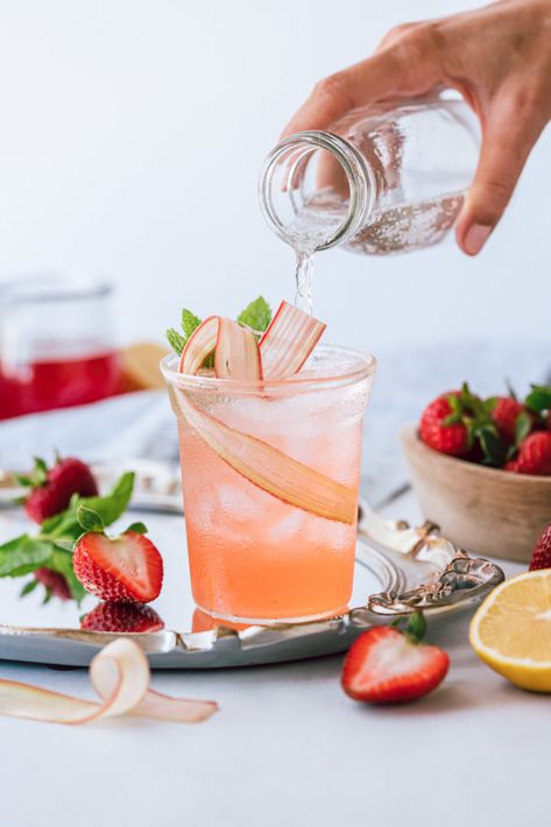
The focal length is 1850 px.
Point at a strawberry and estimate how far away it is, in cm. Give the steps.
Pixel: (393, 665)
Edges: (343, 674), (446, 655)
Size in pixels = √((446 − 343)² + (674 − 655)²) = 105 px
Actual size ≈ 3.4 cm
Depth = focal length × actual size ÷ size in pixels = 1850 × 3.4 ÷ 105 = 59.9 cm
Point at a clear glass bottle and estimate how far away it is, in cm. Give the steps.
Pixel: (374, 177)
Edges: (265, 212), (477, 145)
Size in pixels = √((477 − 265)² + (212 − 145)²) = 222 px
Actual size ≈ 8.8 cm
Depth = focal length × actual size ÷ size in pixels = 1850 × 8.8 ÷ 222 = 73.3 cm
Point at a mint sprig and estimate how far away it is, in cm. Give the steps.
Pixel: (245, 317)
Edges: (167, 338), (270, 311)
Size in pixels = √((270 − 167)² + (338 − 311)²) = 106 px
Actual size ≈ 3.9 cm
Depth = focal length × actual size ÷ size in pixels = 1850 × 3.9 ÷ 106 = 68.1 cm
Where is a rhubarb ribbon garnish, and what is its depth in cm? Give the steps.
Pixel: (245, 446)
Edges: (226, 320), (319, 516)
Size in pixels = √((319 − 226)² + (516 − 320)²) = 217 px
Actual size ≈ 7.5 cm
Depth = focal length × actual size ÷ size in pixels = 1850 × 7.5 ÷ 217 = 63.9 cm
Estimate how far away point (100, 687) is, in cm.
60.0
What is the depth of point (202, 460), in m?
0.65
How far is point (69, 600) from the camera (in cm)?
70.2
